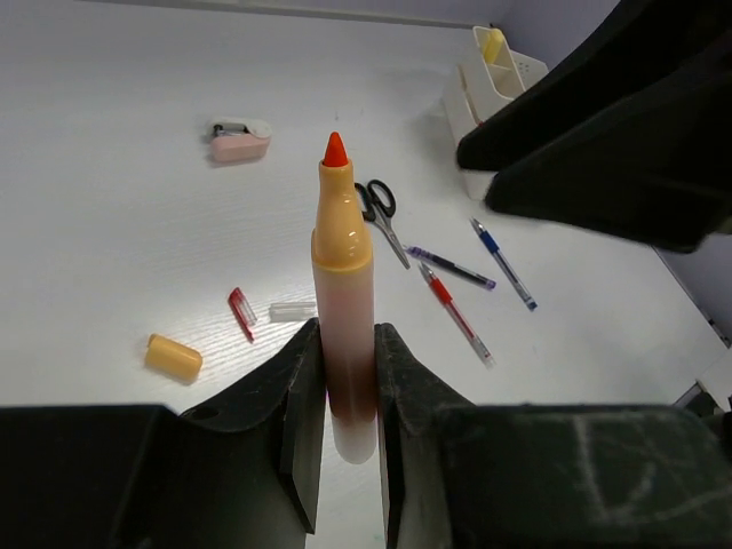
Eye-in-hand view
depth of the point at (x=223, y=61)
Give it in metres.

about 0.530 meters

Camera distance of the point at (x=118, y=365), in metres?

about 0.333 meters

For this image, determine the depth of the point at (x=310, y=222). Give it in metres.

about 0.469 meters

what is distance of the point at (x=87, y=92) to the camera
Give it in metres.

about 0.434 meters

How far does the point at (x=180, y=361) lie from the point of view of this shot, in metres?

about 0.338 meters

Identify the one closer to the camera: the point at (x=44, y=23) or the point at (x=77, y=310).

the point at (x=77, y=310)

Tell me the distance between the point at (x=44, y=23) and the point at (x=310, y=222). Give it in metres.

about 0.337 meters

